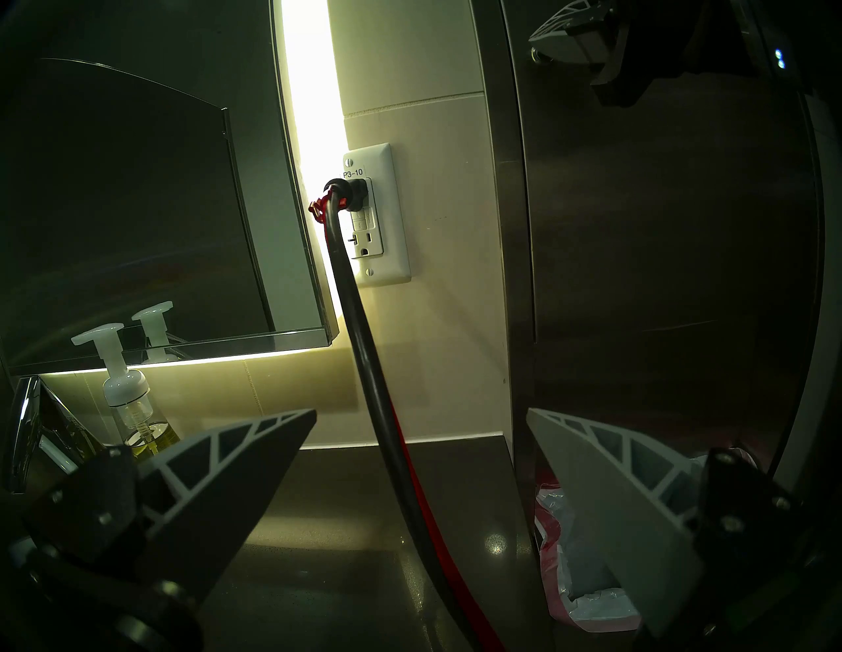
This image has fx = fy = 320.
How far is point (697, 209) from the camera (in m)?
0.260
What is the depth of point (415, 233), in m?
0.288
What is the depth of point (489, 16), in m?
0.221
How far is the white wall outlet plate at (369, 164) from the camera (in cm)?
28.1
